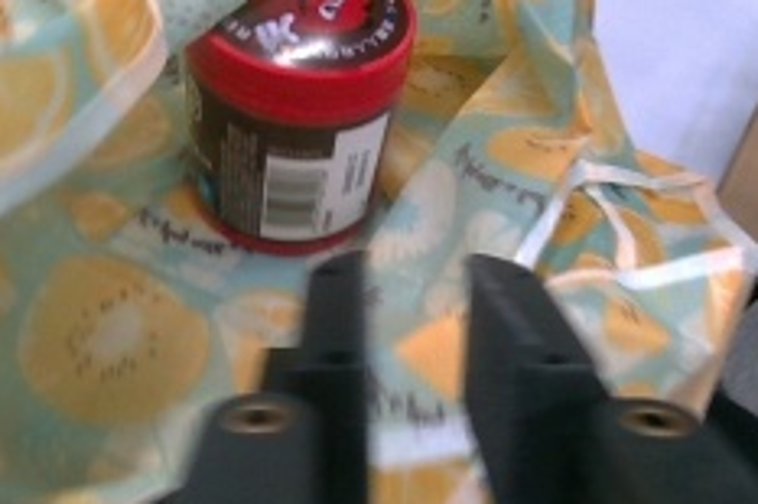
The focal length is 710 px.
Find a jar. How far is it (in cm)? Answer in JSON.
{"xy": [294, 102], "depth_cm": 18.2}
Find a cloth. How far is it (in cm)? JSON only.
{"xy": [89, 333], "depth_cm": 18.3}
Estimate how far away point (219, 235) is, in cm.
23.5
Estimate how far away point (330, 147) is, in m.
0.197
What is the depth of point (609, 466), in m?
0.071
